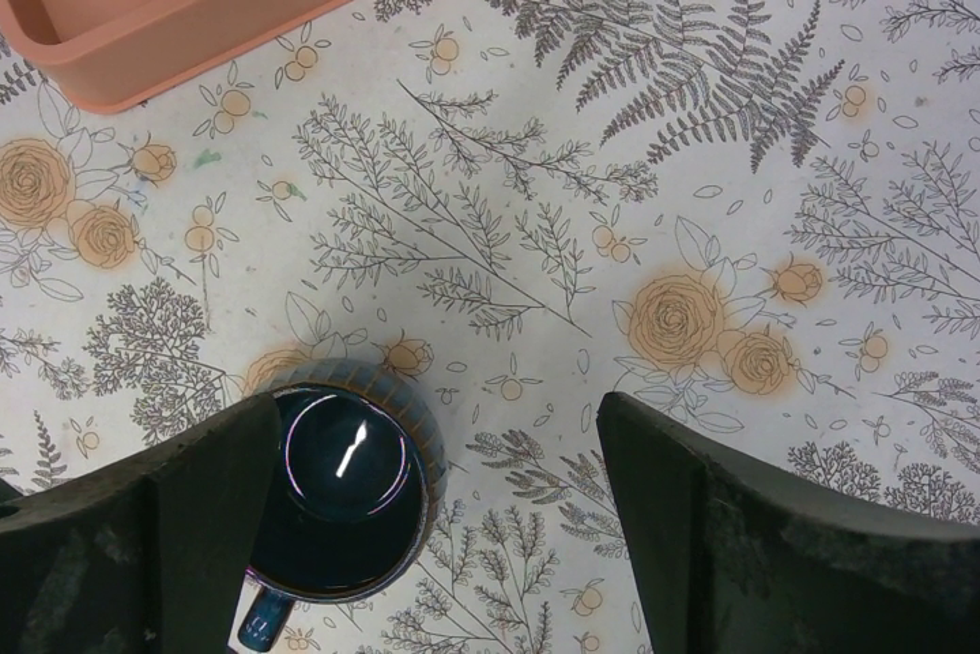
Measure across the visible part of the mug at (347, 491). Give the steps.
Physical size ≈ 8.1 cm
Edge pixels: (338, 602), (359, 362)
Apparent size = √((359 - 338)² + (602 - 362)²) = 241 px
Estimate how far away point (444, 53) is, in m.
0.254
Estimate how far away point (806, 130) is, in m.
0.253
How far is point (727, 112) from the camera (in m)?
0.253
